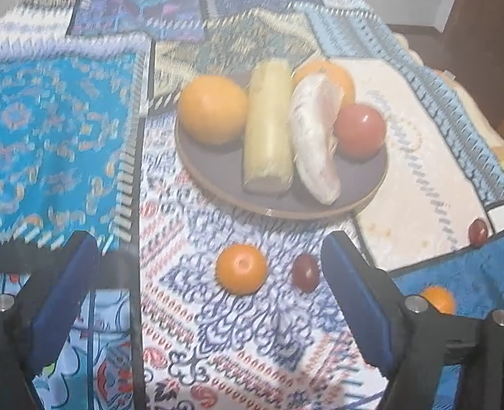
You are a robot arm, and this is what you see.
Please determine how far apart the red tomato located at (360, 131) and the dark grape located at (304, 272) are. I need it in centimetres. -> 12.9 centimetres.
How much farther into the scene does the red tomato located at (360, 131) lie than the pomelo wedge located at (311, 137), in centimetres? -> 4.4 centimetres.
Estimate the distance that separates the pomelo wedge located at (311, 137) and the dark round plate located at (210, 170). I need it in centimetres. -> 8.3 centimetres.
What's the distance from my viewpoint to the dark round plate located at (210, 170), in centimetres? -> 25.6 centimetres.
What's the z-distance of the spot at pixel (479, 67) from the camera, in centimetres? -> 156.9 centimetres.
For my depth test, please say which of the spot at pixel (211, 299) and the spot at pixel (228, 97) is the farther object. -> The spot at pixel (228, 97).
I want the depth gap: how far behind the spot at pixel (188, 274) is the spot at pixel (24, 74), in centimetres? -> 6.3 centimetres.
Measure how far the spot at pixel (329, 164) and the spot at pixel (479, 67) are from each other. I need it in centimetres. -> 205.5 centimetres.
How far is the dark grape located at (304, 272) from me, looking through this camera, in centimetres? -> 22.2 centimetres.
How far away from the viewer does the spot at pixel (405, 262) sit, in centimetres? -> 24.7 centimetres.
